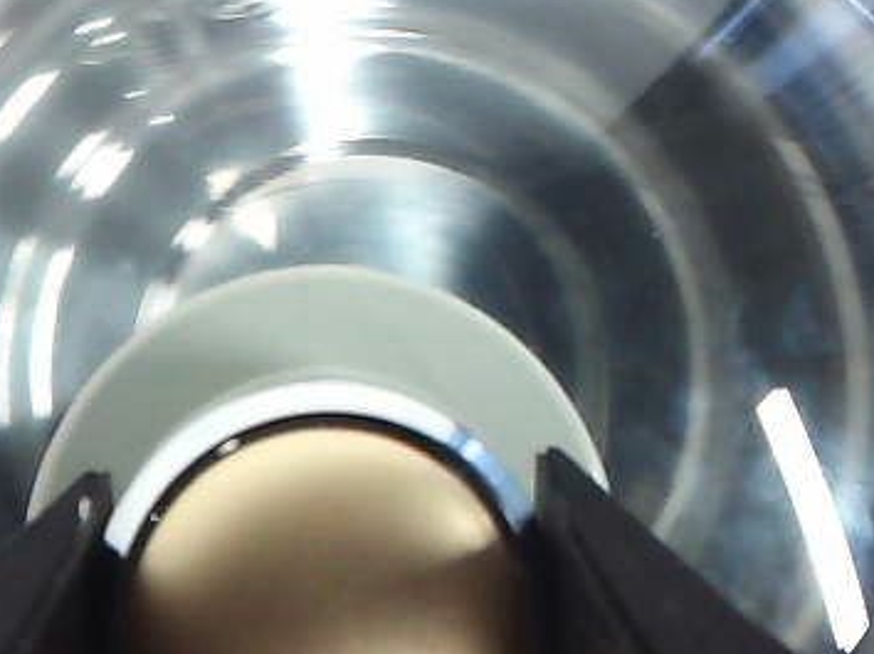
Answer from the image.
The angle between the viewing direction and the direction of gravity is 6 degrees.
